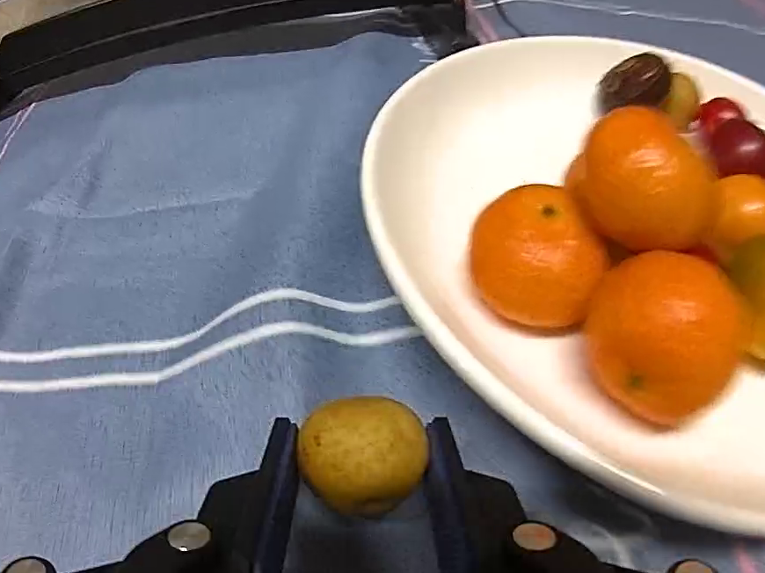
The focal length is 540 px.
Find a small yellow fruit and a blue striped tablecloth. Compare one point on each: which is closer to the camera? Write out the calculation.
Small yellow fruit: at (361, 455), depth ≈ 10.7 cm
Blue striped tablecloth: at (85, 215), depth ≈ 22.5 cm
Depths: 10.7 < 22.5
Answer: small yellow fruit
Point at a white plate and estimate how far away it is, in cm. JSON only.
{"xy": [438, 146], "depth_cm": 20.7}
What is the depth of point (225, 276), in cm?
19.4
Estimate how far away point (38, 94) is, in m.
0.33
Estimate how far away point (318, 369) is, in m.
0.16
